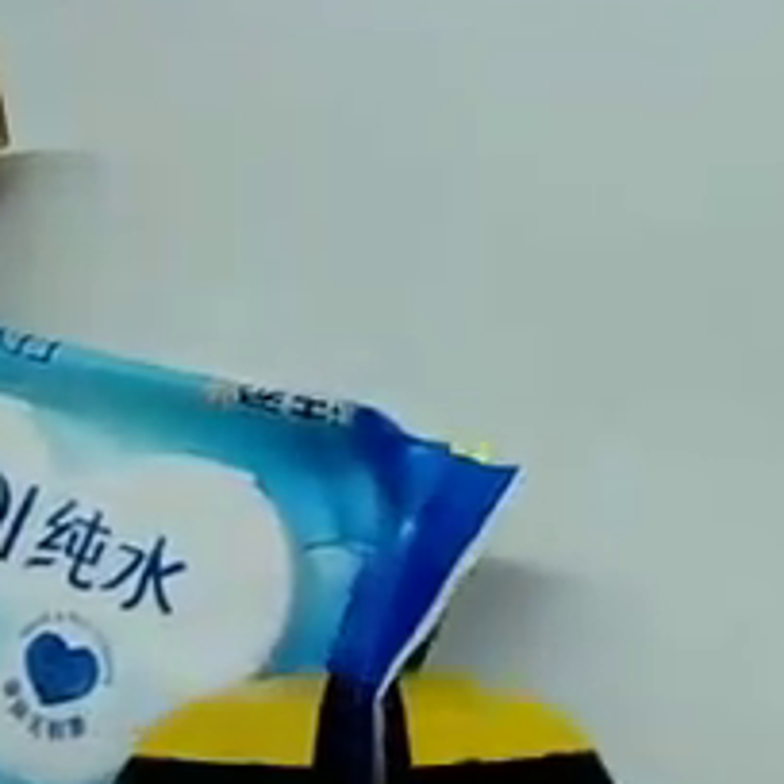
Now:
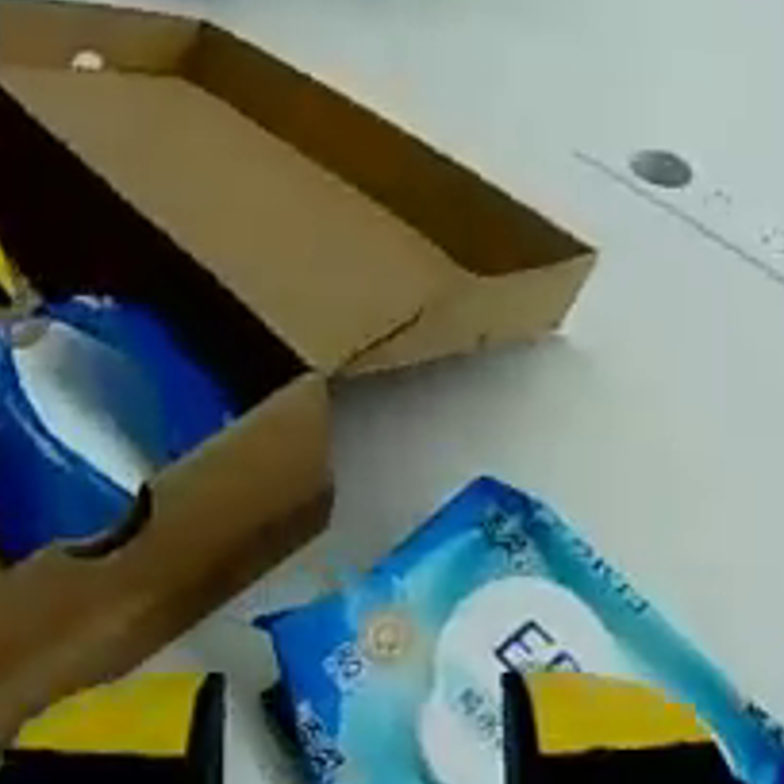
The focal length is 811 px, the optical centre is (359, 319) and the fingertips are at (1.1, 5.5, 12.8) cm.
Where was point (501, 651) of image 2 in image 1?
out of view
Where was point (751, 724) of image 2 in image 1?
[265, 417]
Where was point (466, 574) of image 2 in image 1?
out of view
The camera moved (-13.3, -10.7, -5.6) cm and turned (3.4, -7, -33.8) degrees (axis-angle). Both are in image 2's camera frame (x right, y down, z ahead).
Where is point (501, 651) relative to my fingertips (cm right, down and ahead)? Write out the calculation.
Same point in image 1: out of view, so can't triangulate
Estimated depth ≈ 22.9 cm
Right of the camera ≈ 4.3 cm
Down from the camera ≈ 10.1 cm
Offset = (right, down, depth) - fingertips = (4.3, 10.1, 22.9) - (1.1, 5.5, 12.8) = (3.2, 4.6, 10.1) cm
Between the fingers? no
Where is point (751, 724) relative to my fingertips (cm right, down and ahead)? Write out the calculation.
Same point in image 1: (265, 417)
Lens distortion: too large to triangulate
Estimated depth ≈ 20.9 cm
Right of the camera ≈ 12.2 cm
Down from the camera ≈ 12.7 cm
Offset = (right, down, depth) - fingertips = (12.2, 12.7, 20.9) - (1.1, 5.5, 12.8) = (11.1, 7.2, 8.1) cm
Between the fingers? no
